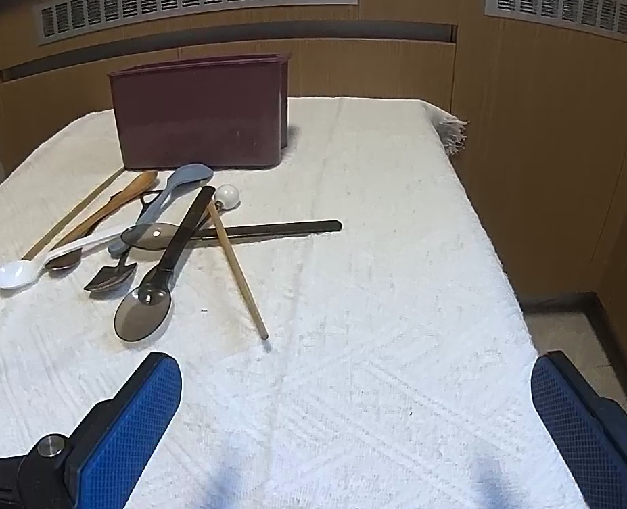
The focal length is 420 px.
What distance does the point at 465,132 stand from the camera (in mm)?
627

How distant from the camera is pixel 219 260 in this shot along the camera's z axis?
291mm

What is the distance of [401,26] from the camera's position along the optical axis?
21.36 inches

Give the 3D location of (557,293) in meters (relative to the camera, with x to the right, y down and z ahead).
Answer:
(0.544, 0.095, 0.818)

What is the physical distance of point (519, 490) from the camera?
146mm

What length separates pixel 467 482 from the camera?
154 mm

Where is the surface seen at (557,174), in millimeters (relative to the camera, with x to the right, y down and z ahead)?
(439, -142, 650)

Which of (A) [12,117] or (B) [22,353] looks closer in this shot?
(B) [22,353]

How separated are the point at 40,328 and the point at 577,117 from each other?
775 mm

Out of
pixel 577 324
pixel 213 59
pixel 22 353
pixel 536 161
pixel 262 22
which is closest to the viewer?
pixel 22 353

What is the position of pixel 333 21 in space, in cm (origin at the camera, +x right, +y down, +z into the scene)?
(2.4, -34.6, 55.1)

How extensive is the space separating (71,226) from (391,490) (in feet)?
1.11

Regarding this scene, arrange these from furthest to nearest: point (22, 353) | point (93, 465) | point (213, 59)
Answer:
point (213, 59), point (22, 353), point (93, 465)

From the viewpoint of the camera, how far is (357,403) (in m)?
0.19

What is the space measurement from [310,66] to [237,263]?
0.43m

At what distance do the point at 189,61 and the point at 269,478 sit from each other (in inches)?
16.49

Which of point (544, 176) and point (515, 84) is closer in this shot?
point (515, 84)

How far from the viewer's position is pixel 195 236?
0.30 m

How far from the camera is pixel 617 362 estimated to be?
0.72 metres

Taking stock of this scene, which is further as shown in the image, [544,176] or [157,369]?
[544,176]

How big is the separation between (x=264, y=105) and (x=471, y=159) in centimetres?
42.4

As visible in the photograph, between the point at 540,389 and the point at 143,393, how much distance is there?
10.6 centimetres

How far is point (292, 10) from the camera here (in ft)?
1.78
